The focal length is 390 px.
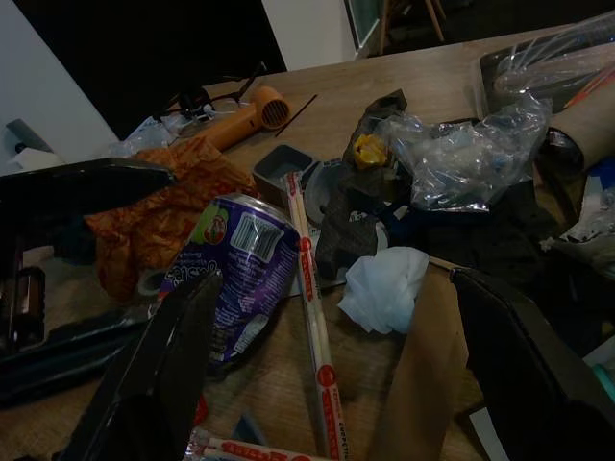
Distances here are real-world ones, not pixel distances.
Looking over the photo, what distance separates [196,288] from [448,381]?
0.122 m

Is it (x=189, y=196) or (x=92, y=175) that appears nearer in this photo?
(x=92, y=175)

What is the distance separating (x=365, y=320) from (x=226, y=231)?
0.300 ft

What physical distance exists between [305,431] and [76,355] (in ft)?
0.380

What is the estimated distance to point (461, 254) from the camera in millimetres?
200

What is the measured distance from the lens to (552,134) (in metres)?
0.232

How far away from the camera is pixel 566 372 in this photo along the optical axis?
64mm

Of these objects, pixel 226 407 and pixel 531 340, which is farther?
pixel 226 407

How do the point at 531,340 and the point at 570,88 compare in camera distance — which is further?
the point at 570,88

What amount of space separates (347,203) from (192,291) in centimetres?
17.2

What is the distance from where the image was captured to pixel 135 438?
2.50 inches

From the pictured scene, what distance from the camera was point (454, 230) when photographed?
21.2 centimetres

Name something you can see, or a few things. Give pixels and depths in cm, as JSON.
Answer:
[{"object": "tissue wad", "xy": [383, 289], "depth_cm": 19.0}, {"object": "chopstick wrapper", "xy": [313, 316], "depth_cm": 22.1}, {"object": "packet", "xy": [231, 269], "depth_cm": 21.6}]

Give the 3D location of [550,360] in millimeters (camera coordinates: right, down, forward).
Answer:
(41, 23, 66)

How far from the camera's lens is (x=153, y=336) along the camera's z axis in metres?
0.073

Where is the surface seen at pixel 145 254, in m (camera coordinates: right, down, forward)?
(-0.124, 0.023, 0.293)

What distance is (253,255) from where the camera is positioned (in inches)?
8.52

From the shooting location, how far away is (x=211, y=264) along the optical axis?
221 millimetres
